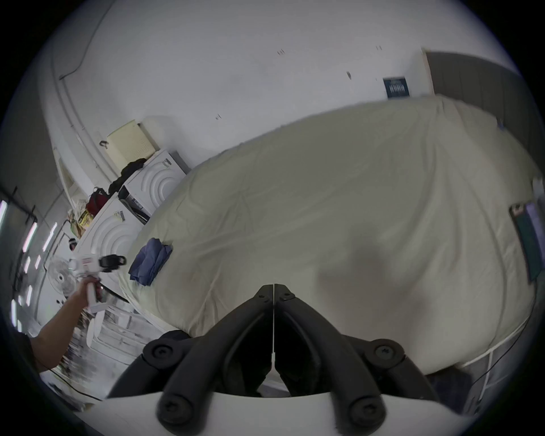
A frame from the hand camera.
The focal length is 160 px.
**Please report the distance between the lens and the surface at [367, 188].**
It's about 0.289 metres away.

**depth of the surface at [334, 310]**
0.182 metres from the camera.

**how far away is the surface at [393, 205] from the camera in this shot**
Roughly 0.236 metres.

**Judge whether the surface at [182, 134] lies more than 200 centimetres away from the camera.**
no

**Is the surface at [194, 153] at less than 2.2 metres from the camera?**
yes

